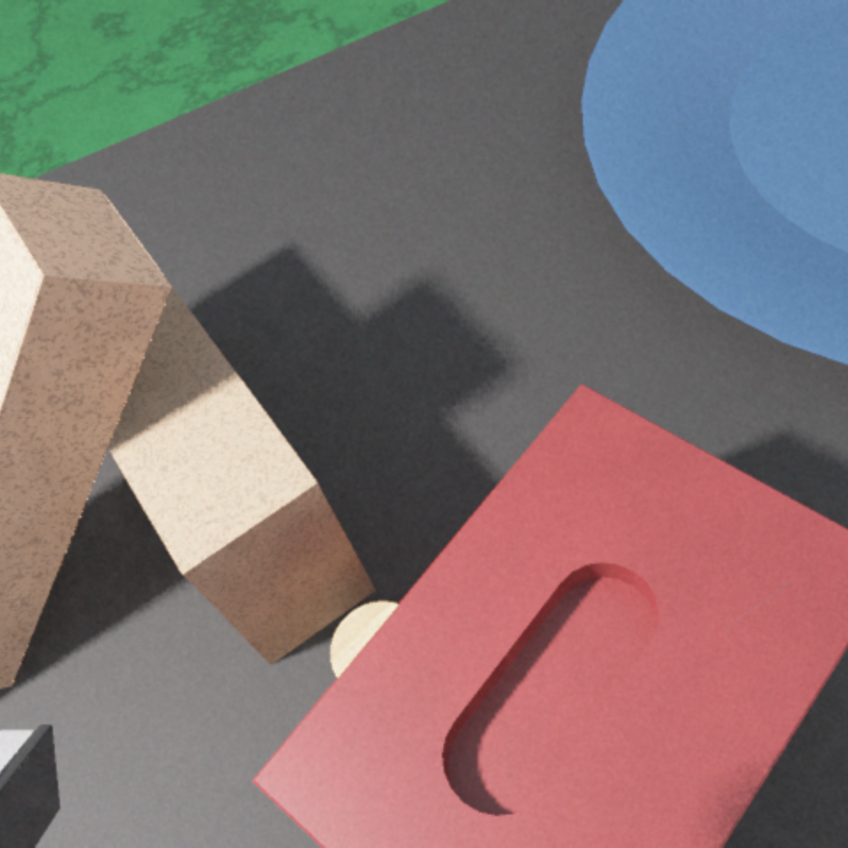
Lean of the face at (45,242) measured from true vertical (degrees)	45 degrees
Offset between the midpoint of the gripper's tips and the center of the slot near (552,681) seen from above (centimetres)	4 centimeters
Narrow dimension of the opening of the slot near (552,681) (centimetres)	2 centimeters
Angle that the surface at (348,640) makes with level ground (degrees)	0 degrees
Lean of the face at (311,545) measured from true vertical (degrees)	0 degrees
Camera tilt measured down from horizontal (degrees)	57 degrees
